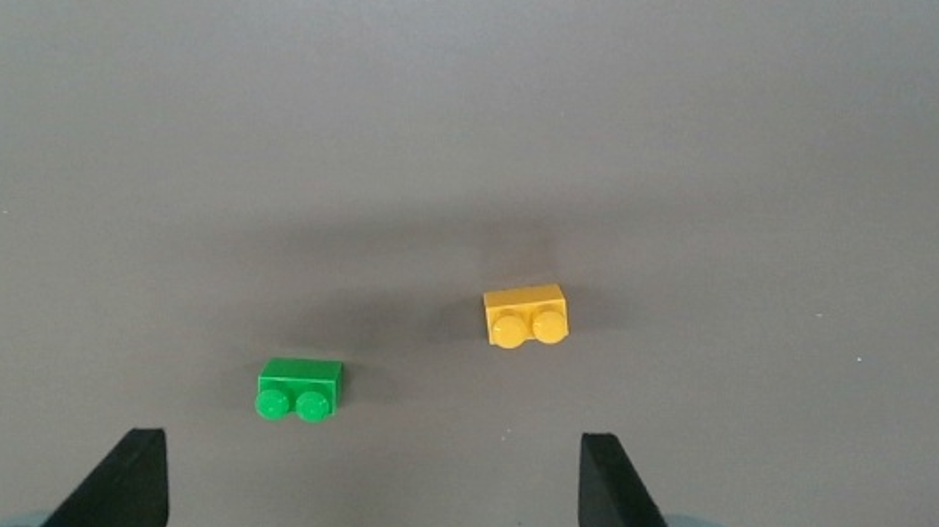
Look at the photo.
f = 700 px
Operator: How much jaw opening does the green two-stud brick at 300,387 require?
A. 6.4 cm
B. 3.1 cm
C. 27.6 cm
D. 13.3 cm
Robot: A
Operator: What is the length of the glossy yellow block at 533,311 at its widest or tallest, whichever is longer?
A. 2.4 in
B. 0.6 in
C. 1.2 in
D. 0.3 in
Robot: A
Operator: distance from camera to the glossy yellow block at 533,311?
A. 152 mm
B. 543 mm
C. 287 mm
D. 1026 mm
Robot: B
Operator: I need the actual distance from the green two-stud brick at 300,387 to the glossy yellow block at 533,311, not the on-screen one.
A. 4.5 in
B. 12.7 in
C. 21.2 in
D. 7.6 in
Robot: D
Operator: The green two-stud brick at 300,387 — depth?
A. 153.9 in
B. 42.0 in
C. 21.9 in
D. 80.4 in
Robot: C
